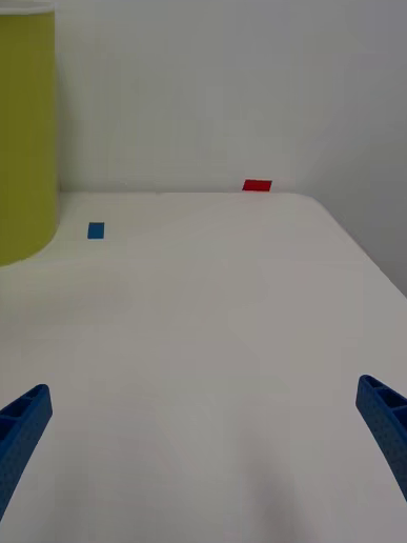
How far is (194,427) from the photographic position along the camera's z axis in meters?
0.299

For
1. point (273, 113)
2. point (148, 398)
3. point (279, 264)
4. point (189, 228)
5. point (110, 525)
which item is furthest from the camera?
point (273, 113)

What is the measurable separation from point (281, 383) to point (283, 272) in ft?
0.535

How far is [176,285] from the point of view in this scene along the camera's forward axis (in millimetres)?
430

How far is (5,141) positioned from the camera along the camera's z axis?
35.4 cm

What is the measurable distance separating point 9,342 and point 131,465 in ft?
0.500

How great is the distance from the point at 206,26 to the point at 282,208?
25.6 centimetres

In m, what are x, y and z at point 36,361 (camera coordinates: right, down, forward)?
(-0.134, 0.072, 0.331)

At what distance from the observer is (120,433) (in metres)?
0.289

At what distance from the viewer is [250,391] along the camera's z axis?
12.99 inches

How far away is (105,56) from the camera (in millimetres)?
482

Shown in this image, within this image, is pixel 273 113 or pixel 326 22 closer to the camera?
pixel 326 22

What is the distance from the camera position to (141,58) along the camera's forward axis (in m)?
0.491

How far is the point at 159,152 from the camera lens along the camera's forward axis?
1.871 feet

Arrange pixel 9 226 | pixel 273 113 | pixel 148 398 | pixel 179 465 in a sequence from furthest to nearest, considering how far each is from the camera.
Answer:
pixel 273 113
pixel 9 226
pixel 148 398
pixel 179 465

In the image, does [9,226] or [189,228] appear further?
[189,228]

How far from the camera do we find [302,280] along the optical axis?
463mm

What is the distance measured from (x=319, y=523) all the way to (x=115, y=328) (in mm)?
218

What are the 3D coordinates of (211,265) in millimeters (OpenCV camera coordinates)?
(9, -6, 466)

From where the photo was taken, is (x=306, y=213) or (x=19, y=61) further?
(x=306, y=213)

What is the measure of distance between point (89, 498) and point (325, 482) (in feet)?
0.504

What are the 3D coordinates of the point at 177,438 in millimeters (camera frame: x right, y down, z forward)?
(-19, 118, 290)

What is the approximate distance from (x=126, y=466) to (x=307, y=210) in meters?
0.449
